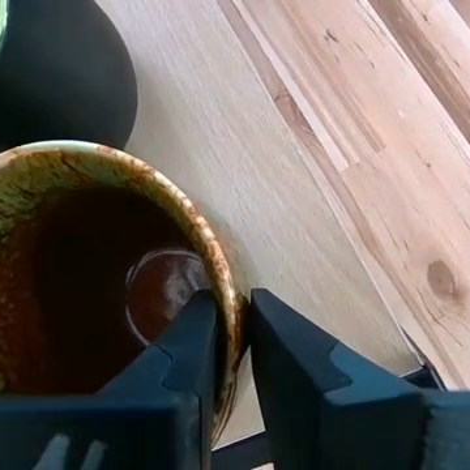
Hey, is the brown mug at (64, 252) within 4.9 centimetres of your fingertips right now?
no

